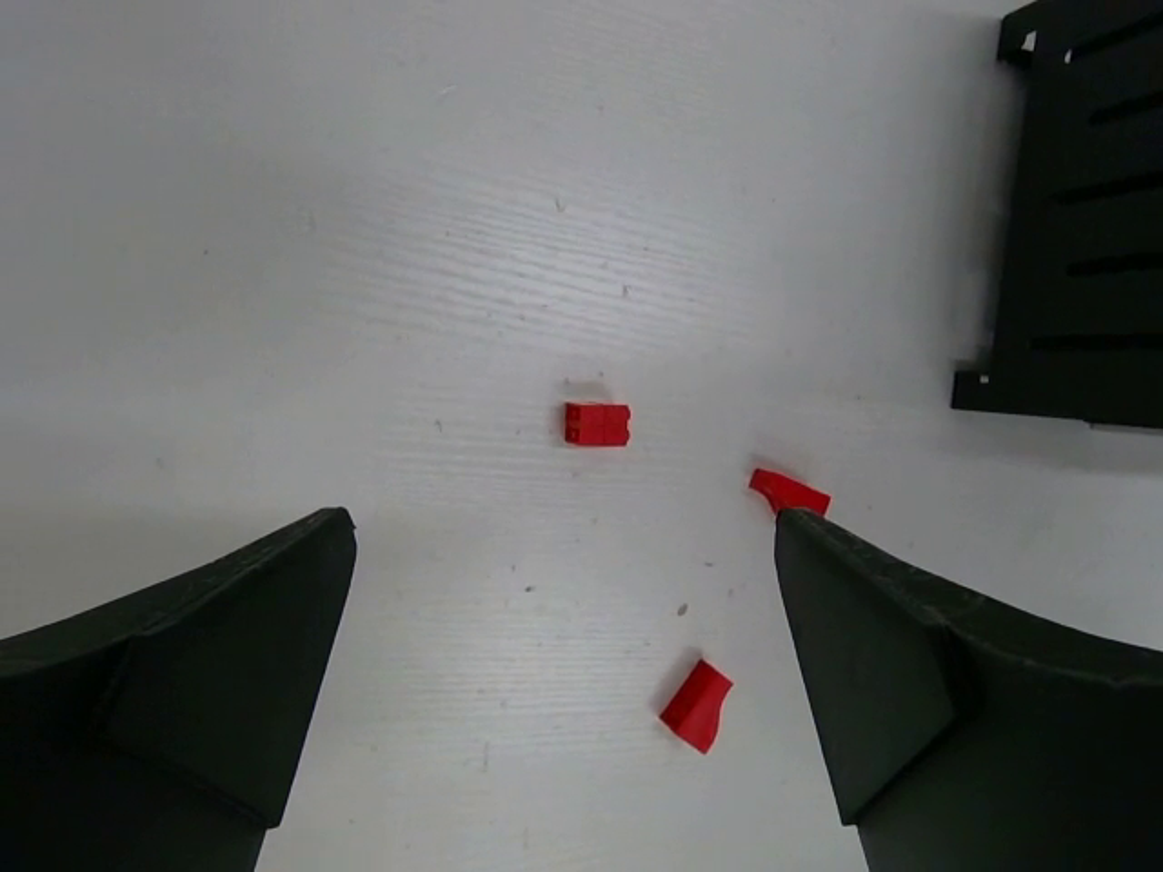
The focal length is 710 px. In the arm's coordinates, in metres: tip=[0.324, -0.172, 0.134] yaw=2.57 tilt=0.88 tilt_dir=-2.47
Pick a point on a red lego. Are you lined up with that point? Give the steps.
Red lego: at (693, 713)
Spot straight below the gripper: (449, 469)
Gap right in the picture: about 0.100 m
Gap up in the picture: about -0.107 m
Picture right, in the arm's axes = (cos(yaw), sin(yaw)) = (cos(2.57), sin(2.57)) = (-0.841, 0.541)
Picture up, in the arm's axes = (-sin(yaw), cos(yaw)) = (-0.541, -0.841)
Move = gap right * picture right + gap up * picture up = 0.100 * (-0.841, 0.541) + (-0.107) * (-0.541, -0.841) = (-0.026, 0.144) m
New position = tip + move = (0.324, -0.172) + (-0.026, 0.144) = (0.298, -0.028) m
Length of the move = sqrt((-0.026)^2 + 0.144^2) = 0.146 m
Lined up (within 0.02 m)? 0.146 >= 0.02, so no
